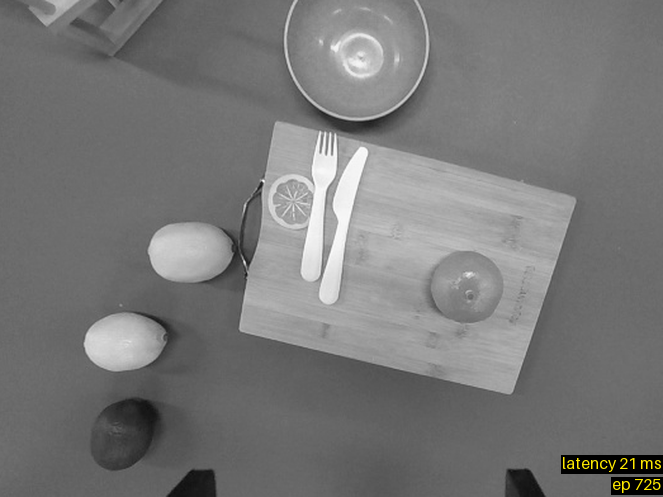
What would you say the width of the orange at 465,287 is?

7.5 cm

